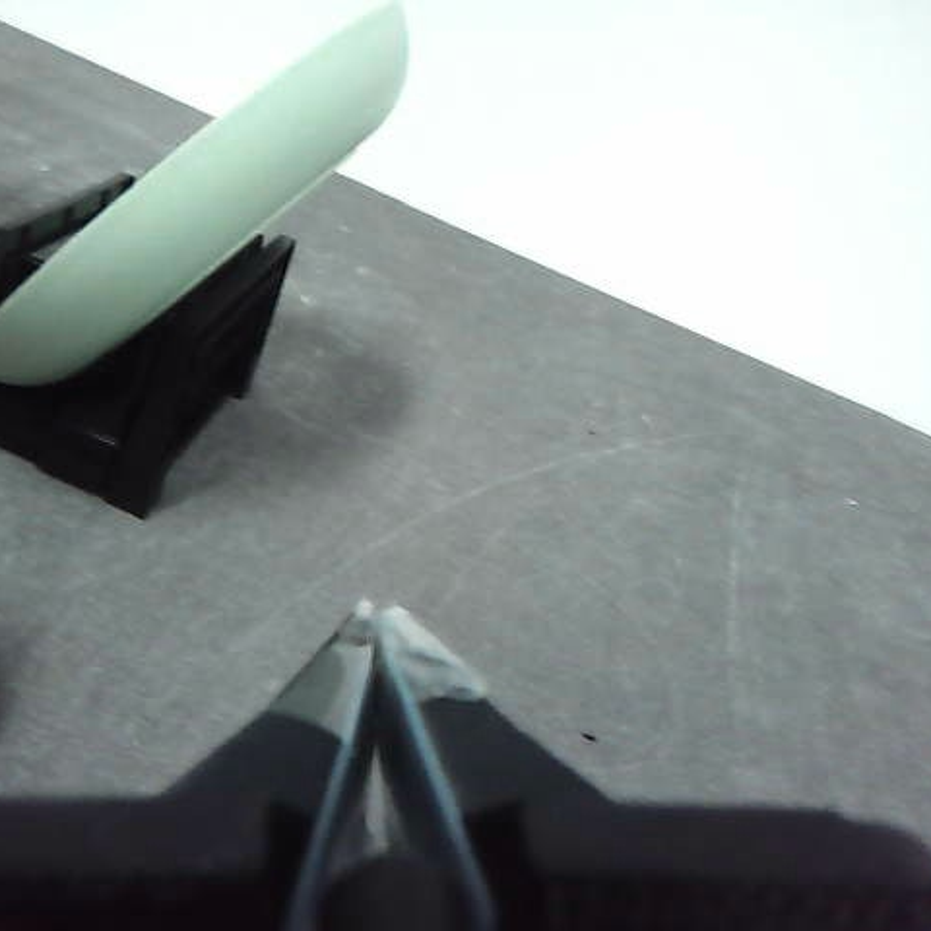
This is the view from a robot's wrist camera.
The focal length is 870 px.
(1) What is the Euclidean distance from the gripper fingertips to the green plate near (181,204)?
(A) 30.6 cm (B) 6.9 cm (C) 14.6 cm
Solution: C
